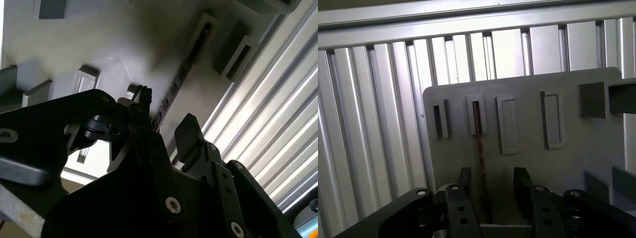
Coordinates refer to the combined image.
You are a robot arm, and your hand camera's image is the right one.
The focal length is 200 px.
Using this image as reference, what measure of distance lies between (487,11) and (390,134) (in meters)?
0.162

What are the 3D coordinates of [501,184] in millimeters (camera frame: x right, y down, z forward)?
(26, 67, 207)

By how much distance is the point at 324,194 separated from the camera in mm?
209

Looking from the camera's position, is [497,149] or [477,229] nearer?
[477,229]

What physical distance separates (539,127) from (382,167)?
0.561 ft

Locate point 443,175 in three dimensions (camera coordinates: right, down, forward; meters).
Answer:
(-0.036, 0.056, 0.204)

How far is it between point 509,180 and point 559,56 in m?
0.140

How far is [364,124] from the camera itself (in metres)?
0.204

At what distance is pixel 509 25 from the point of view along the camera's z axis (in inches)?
7.81

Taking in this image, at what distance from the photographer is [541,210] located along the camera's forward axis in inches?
3.40

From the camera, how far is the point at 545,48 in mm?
202

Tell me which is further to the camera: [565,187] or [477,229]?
[565,187]

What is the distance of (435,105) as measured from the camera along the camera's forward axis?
7.27 inches

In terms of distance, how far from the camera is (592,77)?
20.1cm

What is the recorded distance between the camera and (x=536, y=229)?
0.074 metres

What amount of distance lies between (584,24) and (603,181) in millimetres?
159

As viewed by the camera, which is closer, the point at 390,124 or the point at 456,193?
the point at 456,193
